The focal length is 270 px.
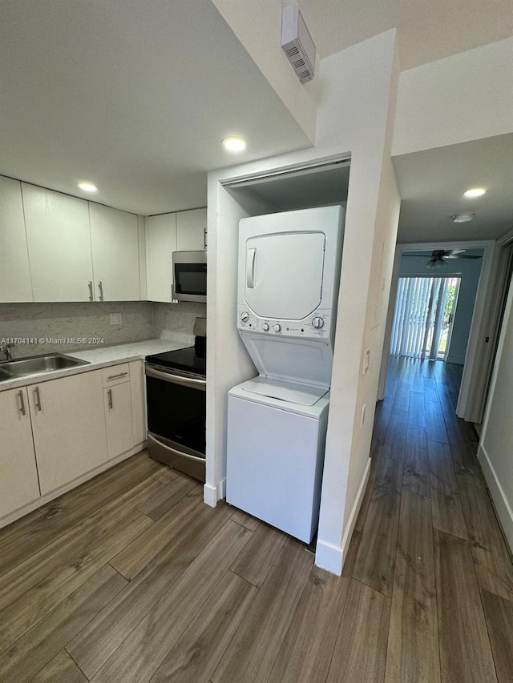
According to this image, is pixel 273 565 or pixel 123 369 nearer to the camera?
pixel 273 565

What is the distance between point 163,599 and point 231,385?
1.17 metres

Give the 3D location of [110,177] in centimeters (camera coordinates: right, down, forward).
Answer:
(-95, -107, 178)

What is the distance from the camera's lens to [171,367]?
2.18 metres

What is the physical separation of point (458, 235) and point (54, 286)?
3.99 metres

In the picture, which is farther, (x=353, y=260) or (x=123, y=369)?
(x=123, y=369)

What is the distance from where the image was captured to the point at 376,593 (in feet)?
4.64

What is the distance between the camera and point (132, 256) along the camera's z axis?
106 inches

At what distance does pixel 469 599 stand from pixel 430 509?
0.62 metres

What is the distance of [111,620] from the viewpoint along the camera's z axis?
1258mm

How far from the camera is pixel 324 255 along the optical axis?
4.60ft

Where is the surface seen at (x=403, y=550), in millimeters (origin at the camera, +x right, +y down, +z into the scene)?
(898, 1277, 1668)

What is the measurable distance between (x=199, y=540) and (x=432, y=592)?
130 centimetres

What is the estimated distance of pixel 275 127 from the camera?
3.89 feet

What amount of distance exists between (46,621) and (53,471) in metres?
0.88

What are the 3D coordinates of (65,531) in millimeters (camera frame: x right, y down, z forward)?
(-1201, 1194, 1718)

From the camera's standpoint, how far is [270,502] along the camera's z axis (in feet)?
5.67

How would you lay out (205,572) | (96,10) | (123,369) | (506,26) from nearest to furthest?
1. (96,10)
2. (506,26)
3. (205,572)
4. (123,369)

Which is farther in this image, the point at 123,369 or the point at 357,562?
the point at 123,369

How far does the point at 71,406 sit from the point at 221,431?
109cm

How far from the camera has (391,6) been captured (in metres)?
1.00

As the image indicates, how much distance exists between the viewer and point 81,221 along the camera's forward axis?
2264 millimetres

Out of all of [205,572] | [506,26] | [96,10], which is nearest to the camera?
[96,10]
